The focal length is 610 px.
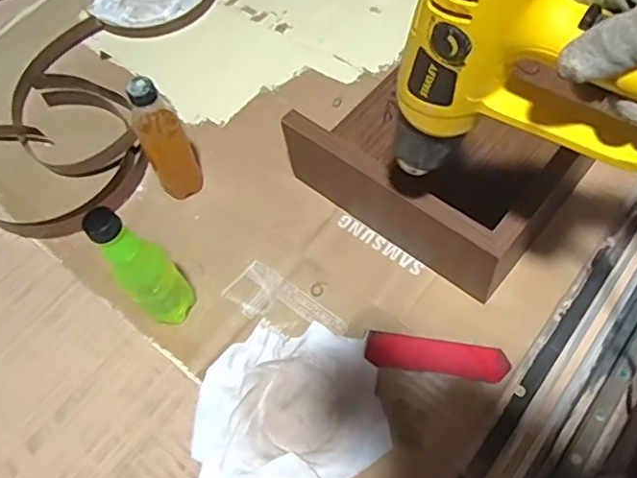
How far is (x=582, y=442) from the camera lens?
2.222 feet

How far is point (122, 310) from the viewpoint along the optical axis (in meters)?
0.71

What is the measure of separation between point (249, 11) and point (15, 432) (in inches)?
26.02

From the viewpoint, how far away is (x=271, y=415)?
615 millimetres

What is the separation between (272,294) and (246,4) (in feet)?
1.65

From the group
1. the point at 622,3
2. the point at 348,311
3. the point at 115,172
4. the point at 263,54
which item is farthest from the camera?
the point at 263,54

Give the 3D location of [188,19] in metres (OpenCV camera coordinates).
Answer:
(-0.199, -0.339, 0.936)

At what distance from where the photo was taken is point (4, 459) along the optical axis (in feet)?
2.13

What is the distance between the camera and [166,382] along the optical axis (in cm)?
66.7

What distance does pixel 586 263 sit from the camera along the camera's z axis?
69.2cm

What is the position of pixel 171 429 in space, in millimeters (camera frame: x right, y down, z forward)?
(-153, 199, 645)

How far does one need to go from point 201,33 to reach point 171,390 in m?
0.54

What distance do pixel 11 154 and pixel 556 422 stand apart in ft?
2.50

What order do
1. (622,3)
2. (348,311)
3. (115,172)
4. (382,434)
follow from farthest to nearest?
1. (115,172)
2. (348,311)
3. (382,434)
4. (622,3)

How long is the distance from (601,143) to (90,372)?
56.4 centimetres

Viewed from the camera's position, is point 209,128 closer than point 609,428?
No

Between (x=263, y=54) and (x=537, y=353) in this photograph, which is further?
(x=263, y=54)

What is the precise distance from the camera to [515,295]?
0.67 m

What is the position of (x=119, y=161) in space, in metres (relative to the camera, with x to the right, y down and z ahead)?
(-0.263, -0.103, 0.813)

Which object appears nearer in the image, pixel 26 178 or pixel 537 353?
pixel 537 353

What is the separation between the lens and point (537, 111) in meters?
0.41

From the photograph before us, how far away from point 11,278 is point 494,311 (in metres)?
0.57

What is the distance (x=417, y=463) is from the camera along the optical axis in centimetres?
60.3
